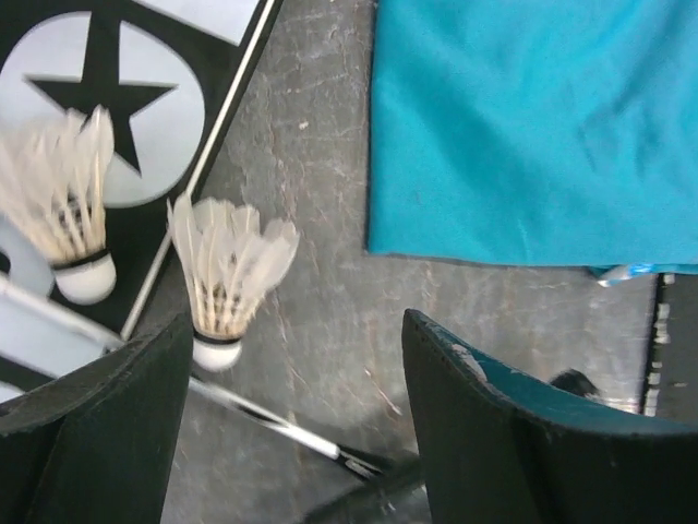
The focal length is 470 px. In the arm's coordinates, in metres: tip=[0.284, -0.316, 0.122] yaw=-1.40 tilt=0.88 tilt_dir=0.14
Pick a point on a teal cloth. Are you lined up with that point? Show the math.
Teal cloth: at (555, 103)
Spot straight below the gripper: (290, 297)
Offset right in the picture ~ 0.143 m
Offset up in the picture ~ 0.104 m
Picture right, in the arm's axes = (cos(yaw), sin(yaw)) = (cos(-1.40), sin(-1.40)) = (0.170, -0.985)
Picture up, in the arm's axes = (-sin(yaw), cos(yaw)) = (0.985, 0.170)
Move = offset right * picture right + offset up * picture up = 0.143 * (0.170, -0.985) + 0.104 * (0.985, 0.170) = (0.127, -0.123) m
New position = tip + move = (0.284, -0.316) + (0.127, -0.123) = (0.411, -0.439) m
Distance to move = sqrt(0.127**2 + (-0.123)**2) = 0.177 m
Lined up (within 0.02 m)? 0.177 >= 0.02, so no
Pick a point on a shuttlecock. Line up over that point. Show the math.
Shuttlecock: at (33, 168)
Spot straight below the gripper: (290, 297)
Offset right in the picture ~ -0.104 m
Offset up in the picture ~ 0.057 m
Picture right, in the arm's axes = (cos(yaw), sin(yaw)) = (cos(-1.40), sin(-1.40)) = (0.170, -0.985)
Picture up, in the arm's axes = (-sin(yaw), cos(yaw)) = (0.985, 0.170)
Move = offset right * picture right + offset up * picture up = -0.104 * (0.170, -0.985) + 0.057 * (0.985, 0.170) = (0.038, 0.112) m
New position = tip + move = (0.284, -0.316) + (0.038, 0.112) = (0.322, -0.204) m
Distance to move = sqrt(0.038**2 + 0.112**2) = 0.118 m
Lined up to begin with (within 0.02 m)? 0.118 >= 0.02, so no
